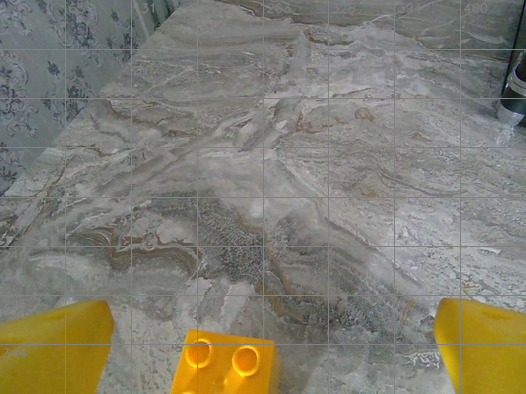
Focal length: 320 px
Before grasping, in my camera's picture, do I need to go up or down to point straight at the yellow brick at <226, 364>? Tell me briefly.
Nudge it down.
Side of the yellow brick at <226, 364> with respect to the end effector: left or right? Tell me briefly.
Pretty sure it's left.
